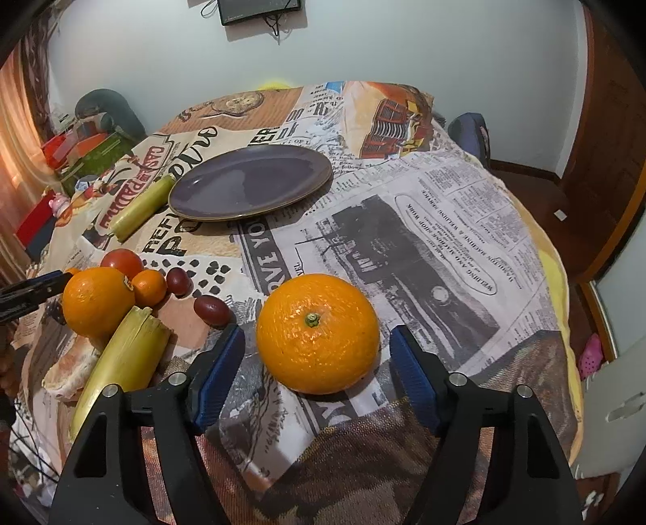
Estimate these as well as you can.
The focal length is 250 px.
(1) distance the point at (127, 171) and the point at (434, 291)
Answer in inches. Number only.
Solution: 21.0
(2) Now find how far the point at (227, 183) is from the point at (321, 234). Answer in inches. Number only.
Solution: 6.1
(3) Which of these two is further from the camera: the point at (408, 460), the point at (321, 234)?
Solution: point at (321, 234)
(4) From this vantage point, how far off is the point at (227, 183)? Answer in inches. Number only.
Solution: 11.3
(5) What depth does the camera see the point at (338, 225) at? Answer in inches. Number only.
Solution: 8.7
